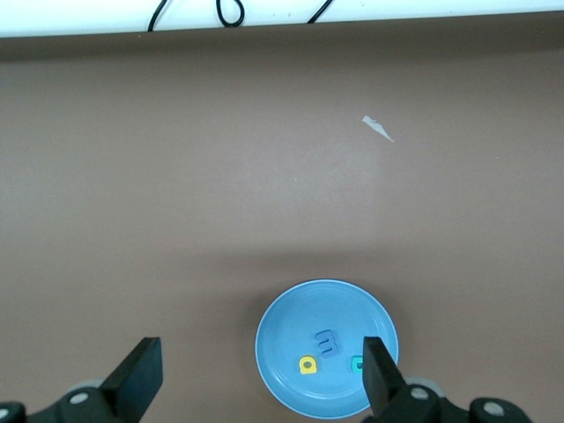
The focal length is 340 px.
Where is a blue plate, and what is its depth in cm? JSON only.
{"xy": [314, 328], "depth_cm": 49.0}
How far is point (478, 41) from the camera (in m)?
0.468
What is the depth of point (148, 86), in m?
0.498
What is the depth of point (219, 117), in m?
0.492
